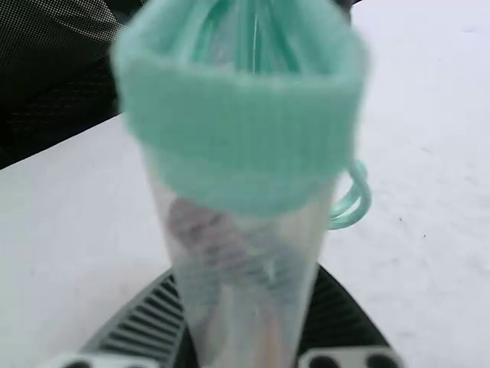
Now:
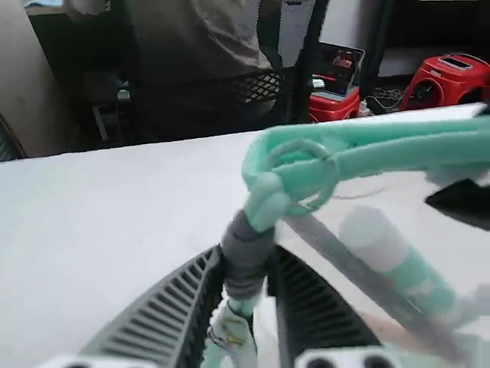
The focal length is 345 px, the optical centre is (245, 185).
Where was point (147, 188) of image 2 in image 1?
[25, 225]
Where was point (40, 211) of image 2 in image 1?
out of view
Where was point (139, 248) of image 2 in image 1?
[31, 294]
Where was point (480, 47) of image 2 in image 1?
out of view
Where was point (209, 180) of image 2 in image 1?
[94, 191]
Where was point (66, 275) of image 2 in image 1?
out of view
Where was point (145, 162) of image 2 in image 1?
[17, 197]
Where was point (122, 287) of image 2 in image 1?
[23, 344]
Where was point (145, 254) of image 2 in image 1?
[39, 298]
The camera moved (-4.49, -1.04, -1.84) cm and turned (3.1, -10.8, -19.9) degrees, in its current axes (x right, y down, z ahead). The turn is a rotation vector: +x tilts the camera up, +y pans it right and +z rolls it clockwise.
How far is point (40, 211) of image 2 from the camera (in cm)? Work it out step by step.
Same point in image 1: out of view, so can't triangulate
Depth ≈ 40.7 cm
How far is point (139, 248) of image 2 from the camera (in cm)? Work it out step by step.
Same point in image 1: (31, 294)
Lens distortion: small
Without the rotation = (31, 294) rotated by (-3.1, 10.8, 19.9) degrees = (85, 240)
Shift in x = 85 − 139 = -54 px
Pixels from centre = 85 − 245 = -160 px
Depth = (focal length × move right − pixels from centre × move ahead) ÷ shift = (345 × (-4.49) − (-160) × (-1.84)) ÷ (-54) = (-1549.05 − 294.4) ÷ (-54) = -1843.45 ÷ (-54) = 34.1 cm
